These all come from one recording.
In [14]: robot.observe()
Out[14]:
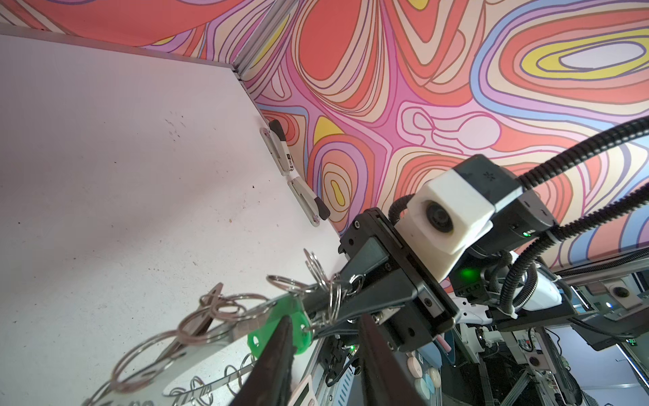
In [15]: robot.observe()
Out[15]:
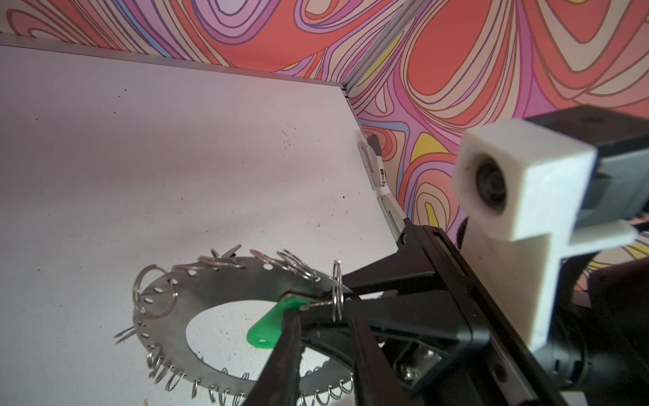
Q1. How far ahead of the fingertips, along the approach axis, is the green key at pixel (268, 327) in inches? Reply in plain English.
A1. Around 0.6 inches to go.

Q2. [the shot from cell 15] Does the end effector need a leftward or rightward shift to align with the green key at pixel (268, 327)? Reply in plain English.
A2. Easy: left.

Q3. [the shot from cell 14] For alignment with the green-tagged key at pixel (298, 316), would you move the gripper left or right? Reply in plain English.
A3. Easy: left.

